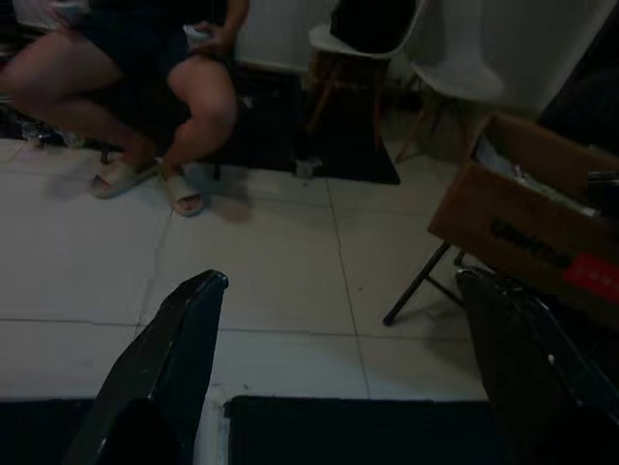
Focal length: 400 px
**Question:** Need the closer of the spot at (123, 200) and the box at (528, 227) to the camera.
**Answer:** The box at (528, 227)

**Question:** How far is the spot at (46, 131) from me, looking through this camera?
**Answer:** Around 1.327 m

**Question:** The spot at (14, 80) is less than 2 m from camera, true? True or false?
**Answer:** True

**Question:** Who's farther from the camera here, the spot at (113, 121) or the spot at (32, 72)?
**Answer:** The spot at (113, 121)

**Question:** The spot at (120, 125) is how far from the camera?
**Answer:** Around 1.190 m

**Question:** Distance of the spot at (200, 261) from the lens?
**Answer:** Around 1.131 m

